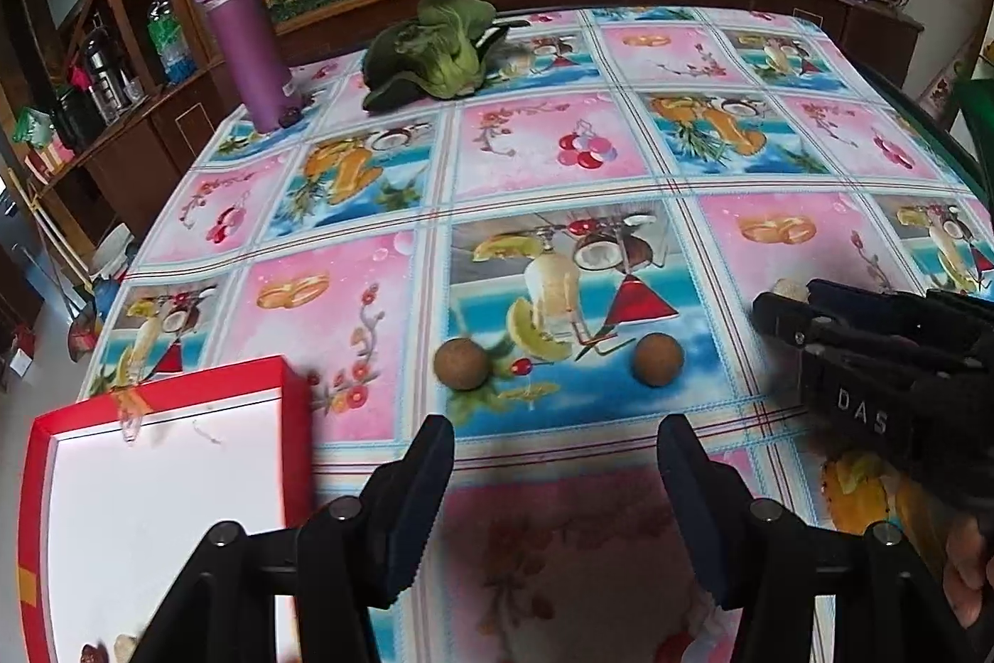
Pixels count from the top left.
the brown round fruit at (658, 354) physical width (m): 0.021
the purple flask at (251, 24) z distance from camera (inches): 10.9
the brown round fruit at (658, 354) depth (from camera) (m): 0.169
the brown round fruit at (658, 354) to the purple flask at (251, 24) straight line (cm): 46.3
